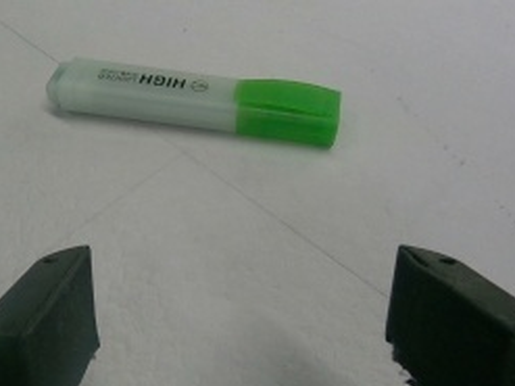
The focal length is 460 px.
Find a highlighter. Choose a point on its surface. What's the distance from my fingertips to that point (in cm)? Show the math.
Where the fingertips would meet: pixel (237, 276), depth ≈ 11.2 cm
Highlighter: pixel (192, 99), depth ≈ 18.1 cm
Forward = object depth - fingertip depth = 18.1 - 11.2 = 6.9 cm
Right of the fingertips ≈ -1.2 cm
Down from the fingertips ≈ -6.7 cm
Total distance = √(forward² + right² + down²) = √(6.9² + (-1.2)² + (-6.7)²) = 9.7 cm
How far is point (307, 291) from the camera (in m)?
0.147
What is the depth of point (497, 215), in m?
0.161
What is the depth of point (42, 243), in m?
0.161
